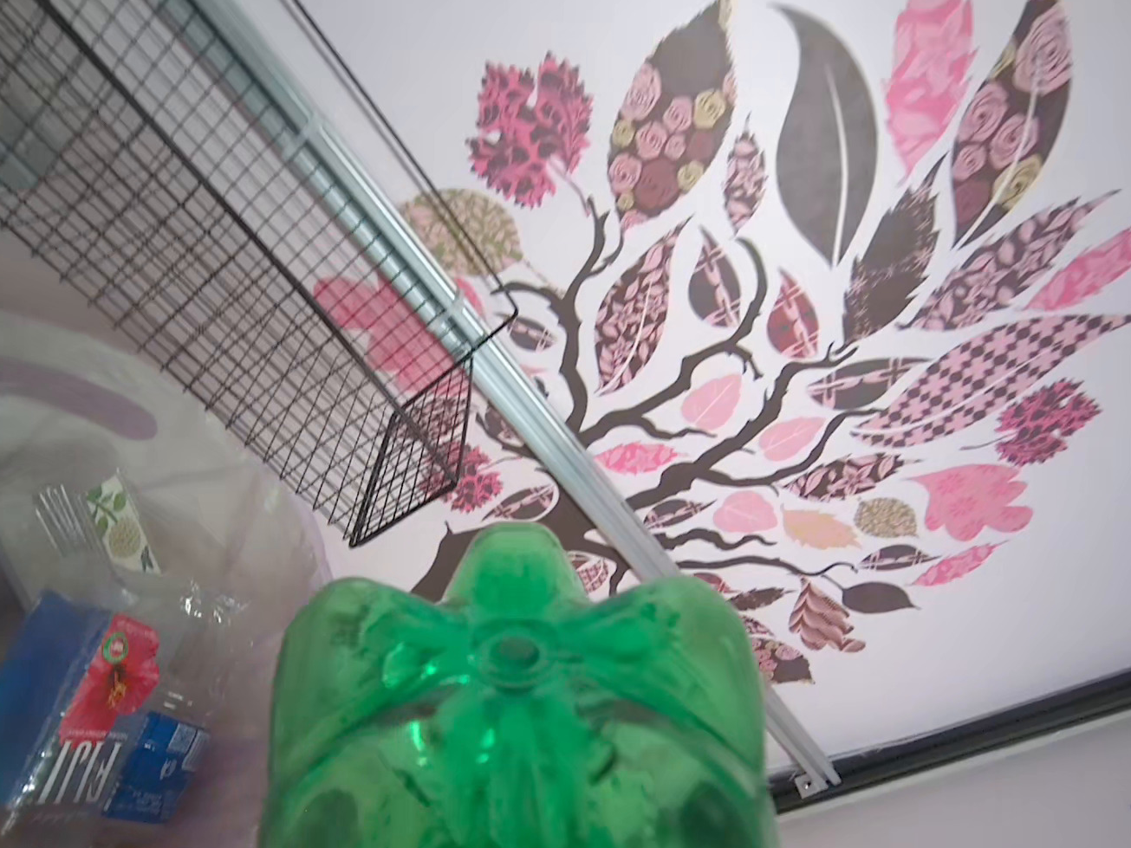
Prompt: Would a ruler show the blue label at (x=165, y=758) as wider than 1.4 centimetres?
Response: Yes

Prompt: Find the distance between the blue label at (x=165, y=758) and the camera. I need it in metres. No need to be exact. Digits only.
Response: 0.29

